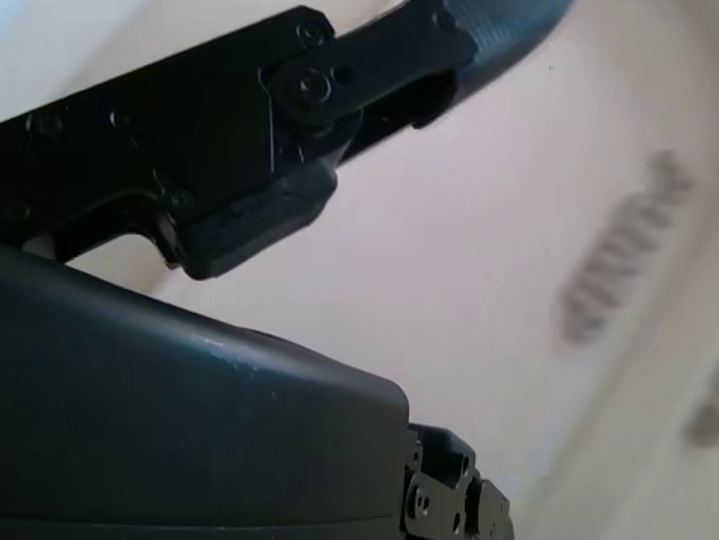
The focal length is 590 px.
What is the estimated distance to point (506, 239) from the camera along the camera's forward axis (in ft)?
3.139

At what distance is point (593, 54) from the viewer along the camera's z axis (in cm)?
96.4

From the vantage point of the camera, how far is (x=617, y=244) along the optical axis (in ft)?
3.346

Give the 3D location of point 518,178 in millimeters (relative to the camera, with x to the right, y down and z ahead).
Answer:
(258, -150, 950)

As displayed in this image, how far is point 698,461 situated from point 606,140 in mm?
556

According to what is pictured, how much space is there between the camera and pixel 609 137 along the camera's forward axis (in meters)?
0.990

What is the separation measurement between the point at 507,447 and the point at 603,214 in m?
0.427

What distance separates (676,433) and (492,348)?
336 mm

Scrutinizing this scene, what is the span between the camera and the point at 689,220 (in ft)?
3.441

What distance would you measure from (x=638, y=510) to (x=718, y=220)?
1.719 ft

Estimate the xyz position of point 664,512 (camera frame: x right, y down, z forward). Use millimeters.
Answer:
(500, 397, 977)

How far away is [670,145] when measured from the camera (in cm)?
102.2

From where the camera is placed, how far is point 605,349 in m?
1.028

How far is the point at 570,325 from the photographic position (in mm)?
1008

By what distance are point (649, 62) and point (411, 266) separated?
0.556m

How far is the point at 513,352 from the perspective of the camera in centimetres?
98.3

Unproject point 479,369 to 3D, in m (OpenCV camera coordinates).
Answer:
(0.194, 0.160, 0.968)

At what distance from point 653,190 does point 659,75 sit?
19.9 cm
